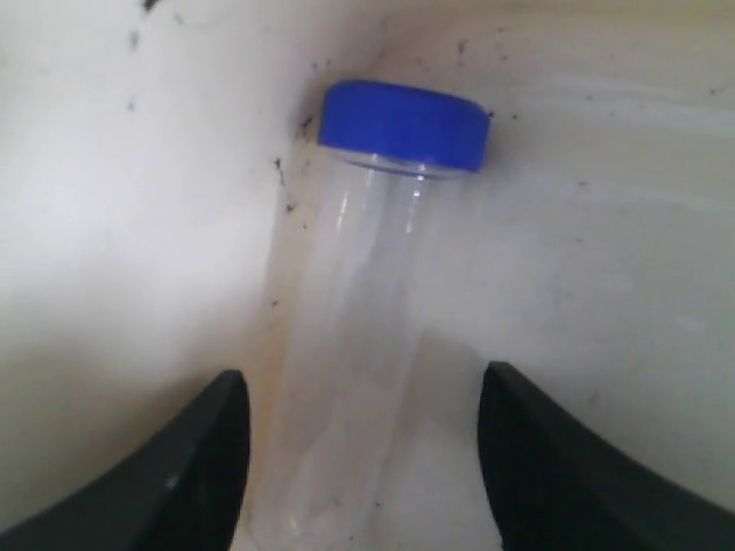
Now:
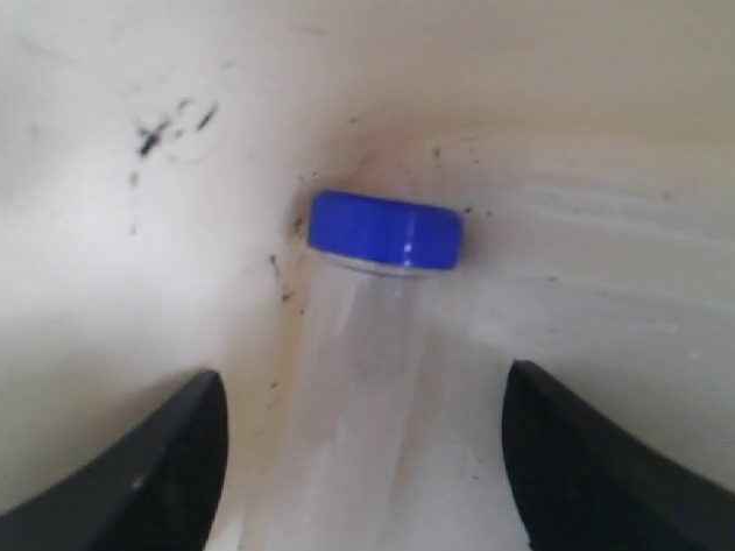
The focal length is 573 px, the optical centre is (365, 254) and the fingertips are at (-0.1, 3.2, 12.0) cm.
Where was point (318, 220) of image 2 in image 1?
[331, 113]
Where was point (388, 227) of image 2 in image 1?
[408, 118]
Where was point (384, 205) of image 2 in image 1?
[406, 93]
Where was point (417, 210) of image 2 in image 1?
[441, 99]
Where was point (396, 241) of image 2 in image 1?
[416, 135]
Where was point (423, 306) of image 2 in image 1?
[438, 216]
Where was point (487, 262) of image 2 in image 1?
[511, 170]
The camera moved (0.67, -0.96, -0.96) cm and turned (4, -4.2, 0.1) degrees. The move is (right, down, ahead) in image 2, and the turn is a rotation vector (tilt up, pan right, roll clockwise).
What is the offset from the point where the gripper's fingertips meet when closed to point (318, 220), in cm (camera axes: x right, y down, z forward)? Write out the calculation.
Same point in image 1: (331, 113)
Lens distortion: small
With the camera's turn undone = (331, 113) rotated by (-4, 4.2, -0.1) degrees = (373, 155)
Disparity in y = 155 − 220 = -65 px
Pixels from centre = 155 − 254 = -99 px
Depth = (focal length × move down − pixels from centre × move ahead) / disparity = (573 × (-0.96) − (-99) × (-0.96)) / (-65) = (-550.08 − 95.04) / (-65) = -645.12 / (-65) = 9.9 cm
Right of the camera = (x − centre x) × depth / focal length = (318 − 365) × 9.9 / 573 = -0.8 cm
Down from the camera = (y − centre y) × depth / focal length = (220 − 254) × 9.9 / 573 = -0.6 cm
Offset = (right, down, depth) − fingertips = (-0.8, -0.6, 9.9) − (-0.1, 3.2, 12.0) = (-0.7, -3.8, -2.1) cm
Is that point where the fingertips would close? no
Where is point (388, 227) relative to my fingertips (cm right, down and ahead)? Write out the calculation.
Same point in image 1: (408, 118)
Lens distortion: small
With the camera's turn undone = (408, 118) rotated by (-4, 4.2, -0.1) degrees = (449, 159)
Disparity in y = 159 − 227 = -68 px
Pixels from centre = 159 − 254 = -95 px
Depth = (focal length × move down − pixels from centre × move ahead) / disparity = (573 × (-0.96) − (-95) × (-0.96)) / (-68) = (-550.08 − 91.2) / (-68) = -641.28 / (-68) = 9.4 cm
Right of the camera = (x − centre x) × depth / focal length = (388 − 365) × 9.4 / 573 = 0.4 cm
Down from the camera = (y − centre y) × depth / focal length = (227 − 254) × 9.4 / 573 = -0.4 cm
Offset = (right, down, depth) − fingertips = (0.4, -0.4, 9.4) − (-0.1, 3.2, 12.0) = (0.5, -3.6, -2.6) cm
Is that point where the fingertips would close? no
